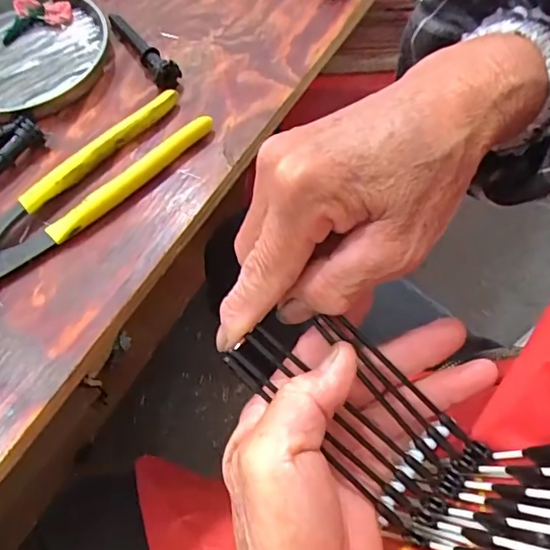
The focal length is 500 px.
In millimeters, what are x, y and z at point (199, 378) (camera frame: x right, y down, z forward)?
(-157, 214, 1011)

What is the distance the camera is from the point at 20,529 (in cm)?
88.0

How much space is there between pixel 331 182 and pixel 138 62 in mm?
274

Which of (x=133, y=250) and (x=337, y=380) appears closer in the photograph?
(x=337, y=380)

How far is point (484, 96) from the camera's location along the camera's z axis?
7.65 inches

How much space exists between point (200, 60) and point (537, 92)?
0.872ft

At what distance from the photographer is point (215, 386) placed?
39.95 inches

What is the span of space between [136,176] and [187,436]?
0.796m

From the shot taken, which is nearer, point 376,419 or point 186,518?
point 376,419

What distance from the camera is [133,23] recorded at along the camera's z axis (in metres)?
0.403

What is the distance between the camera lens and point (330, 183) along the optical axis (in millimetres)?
179

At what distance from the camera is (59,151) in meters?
0.347

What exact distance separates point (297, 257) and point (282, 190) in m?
0.028

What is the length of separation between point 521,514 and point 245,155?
0.264 m

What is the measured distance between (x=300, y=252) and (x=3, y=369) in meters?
0.198

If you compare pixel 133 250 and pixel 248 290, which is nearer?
pixel 248 290

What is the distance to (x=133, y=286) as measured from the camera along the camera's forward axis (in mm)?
305

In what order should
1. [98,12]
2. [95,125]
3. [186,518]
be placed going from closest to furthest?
[95,125] → [98,12] → [186,518]

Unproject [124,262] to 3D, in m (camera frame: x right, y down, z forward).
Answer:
(-0.096, -0.008, 0.312)

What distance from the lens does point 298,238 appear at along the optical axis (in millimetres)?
190

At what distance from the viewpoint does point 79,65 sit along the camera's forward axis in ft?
1.249

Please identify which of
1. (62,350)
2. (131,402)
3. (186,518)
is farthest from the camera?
(131,402)

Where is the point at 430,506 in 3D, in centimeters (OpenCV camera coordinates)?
(6.9, 10.2, 21.7)
